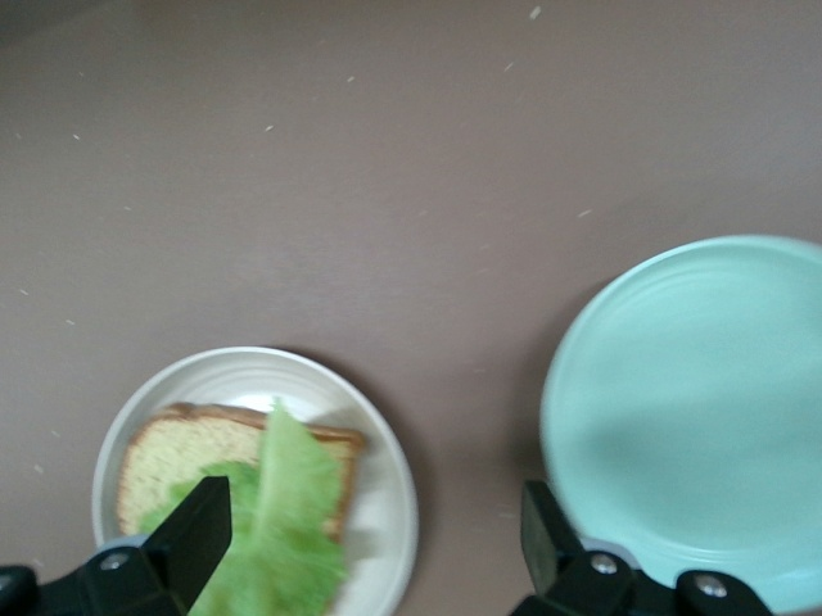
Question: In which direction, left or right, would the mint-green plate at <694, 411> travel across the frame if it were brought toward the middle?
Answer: left

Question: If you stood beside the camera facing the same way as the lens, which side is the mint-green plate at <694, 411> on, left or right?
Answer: right

